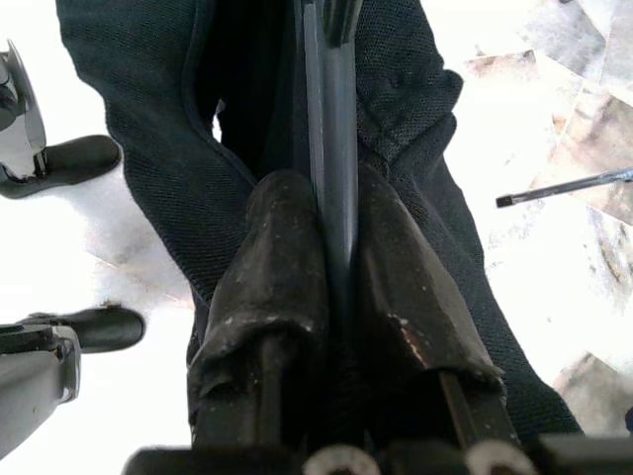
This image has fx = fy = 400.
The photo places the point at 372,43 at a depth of 11 cm.
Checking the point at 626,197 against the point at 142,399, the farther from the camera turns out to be the point at 626,197.
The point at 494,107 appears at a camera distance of 92 cm.
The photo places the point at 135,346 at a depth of 65 cm.
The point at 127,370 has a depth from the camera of 65 cm.
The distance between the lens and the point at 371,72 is 11 cm.
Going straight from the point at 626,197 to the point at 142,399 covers 117 cm.
